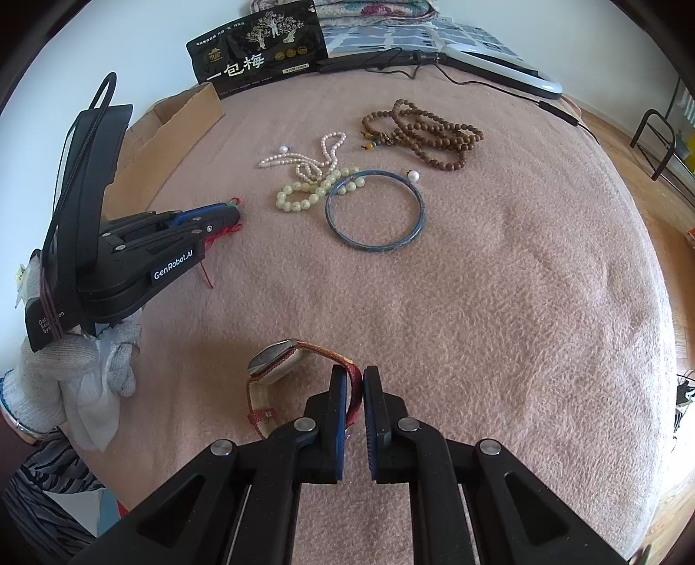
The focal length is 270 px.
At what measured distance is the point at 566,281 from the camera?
0.144m

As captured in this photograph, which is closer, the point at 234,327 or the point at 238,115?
the point at 234,327

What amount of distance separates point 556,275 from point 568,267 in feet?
0.058

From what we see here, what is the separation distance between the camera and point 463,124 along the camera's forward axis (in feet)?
0.662

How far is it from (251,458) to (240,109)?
0.436m

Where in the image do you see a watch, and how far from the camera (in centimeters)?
(277, 361), 12.7 centimeters

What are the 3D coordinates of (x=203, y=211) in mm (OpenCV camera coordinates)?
(-110, -68, 171)

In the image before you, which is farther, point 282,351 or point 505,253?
point 505,253

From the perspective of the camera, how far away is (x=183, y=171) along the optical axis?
251 mm

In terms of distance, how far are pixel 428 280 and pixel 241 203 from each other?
0.544 feet

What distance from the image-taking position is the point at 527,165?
189 mm

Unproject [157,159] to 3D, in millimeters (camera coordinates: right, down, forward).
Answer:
(-225, -166, 218)

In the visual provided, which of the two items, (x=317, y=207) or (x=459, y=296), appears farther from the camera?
(x=317, y=207)

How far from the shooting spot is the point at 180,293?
178 millimetres

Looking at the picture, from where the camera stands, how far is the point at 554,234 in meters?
0.159

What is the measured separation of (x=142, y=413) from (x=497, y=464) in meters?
0.222

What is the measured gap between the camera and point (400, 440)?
0.072 meters

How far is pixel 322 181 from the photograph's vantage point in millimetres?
198
